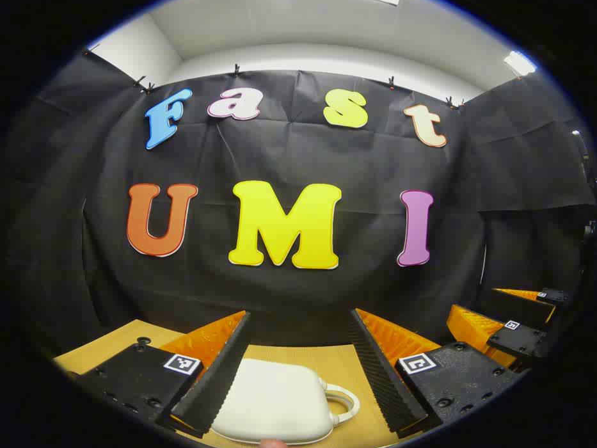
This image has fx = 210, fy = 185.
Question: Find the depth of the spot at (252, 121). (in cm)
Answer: About 62.3 cm

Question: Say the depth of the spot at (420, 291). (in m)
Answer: About 0.640 m

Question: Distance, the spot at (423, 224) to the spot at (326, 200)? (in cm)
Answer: About 38.5 cm

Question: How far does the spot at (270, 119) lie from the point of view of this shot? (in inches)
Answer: About 24.8 in

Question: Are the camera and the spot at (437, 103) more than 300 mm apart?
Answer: Yes

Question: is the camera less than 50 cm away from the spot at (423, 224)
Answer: No

